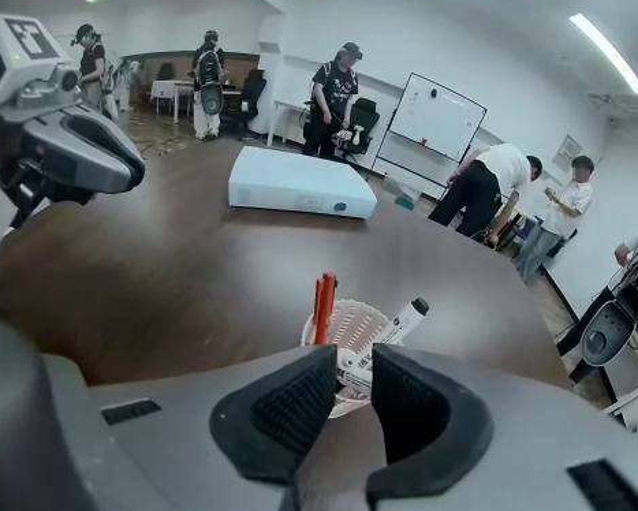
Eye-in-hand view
### Give me the range from the camera to the marker at x=398, y=319. I need it in cm. Answer in JSON.
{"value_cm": 15.2}

### which one is more distant the pen holder at x=347, y=324 or the flat white box at x=301, y=186
Answer in JSON.
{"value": "flat white box"}

### what depth is the round brown table at x=167, y=280 at
I need it in cm. Answer in JSON.
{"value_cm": 26.5}

### how far away is the red pen at x=323, y=308 from the camera in this shot
I need it in cm. Answer in JSON.
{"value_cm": 16.0}

### depth from camera for pixel x=541, y=223
I need it in cm. Answer in JSON.
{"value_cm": 148.1}

### Measure the flat white box at x=301, y=186 to the marker at x=398, y=319, straight line. I need it in cm. Answer in JSON.
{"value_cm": 34.1}

### Depth reading at pixel x=334, y=112 (cm)? Answer in JSON.
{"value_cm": 196.1}

### Which has the larger depth value, pixel x=299, y=310 or pixel x=357, y=100? Answer in JSON.
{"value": "pixel x=357, y=100"}

